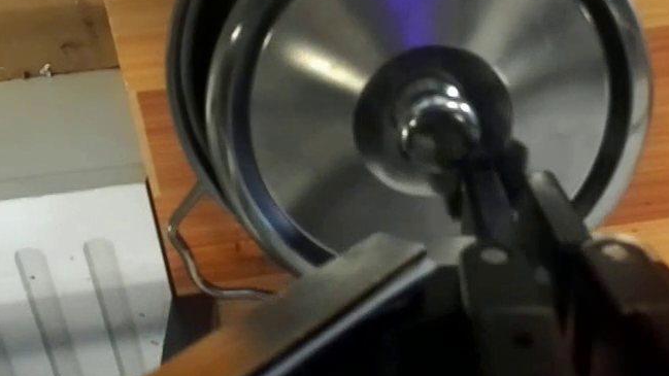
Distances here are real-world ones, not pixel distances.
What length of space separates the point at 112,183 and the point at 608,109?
13.8cm

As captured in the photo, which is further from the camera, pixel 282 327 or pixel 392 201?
pixel 392 201

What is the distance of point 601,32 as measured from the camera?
0.160 metres

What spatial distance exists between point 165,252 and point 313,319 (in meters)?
0.134

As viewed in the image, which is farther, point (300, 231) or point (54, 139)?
point (54, 139)

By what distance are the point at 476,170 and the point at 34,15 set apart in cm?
21.5

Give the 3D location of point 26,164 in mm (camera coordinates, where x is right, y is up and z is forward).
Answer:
(-95, 8, 244)

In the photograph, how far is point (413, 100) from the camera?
162mm

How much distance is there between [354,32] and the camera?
0.158m

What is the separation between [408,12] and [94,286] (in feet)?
0.441

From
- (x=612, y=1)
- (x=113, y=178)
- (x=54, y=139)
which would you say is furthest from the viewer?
(x=54, y=139)

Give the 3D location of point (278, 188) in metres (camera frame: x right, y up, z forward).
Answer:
(-0.012, 0.000, 0.174)

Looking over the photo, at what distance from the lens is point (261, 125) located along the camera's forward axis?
0.167m

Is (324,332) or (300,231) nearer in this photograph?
(324,332)

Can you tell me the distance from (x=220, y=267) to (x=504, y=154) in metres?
0.097

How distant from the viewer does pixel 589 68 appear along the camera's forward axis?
0.536 feet

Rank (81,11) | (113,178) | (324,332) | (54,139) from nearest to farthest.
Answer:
(324,332)
(113,178)
(54,139)
(81,11)

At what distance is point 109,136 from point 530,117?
0.484ft

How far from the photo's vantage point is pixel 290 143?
170 mm

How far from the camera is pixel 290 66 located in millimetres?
161

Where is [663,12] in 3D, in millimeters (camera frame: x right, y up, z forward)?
(87, 46, 191)

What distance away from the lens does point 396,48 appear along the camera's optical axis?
160mm

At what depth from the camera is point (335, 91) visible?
16.4cm
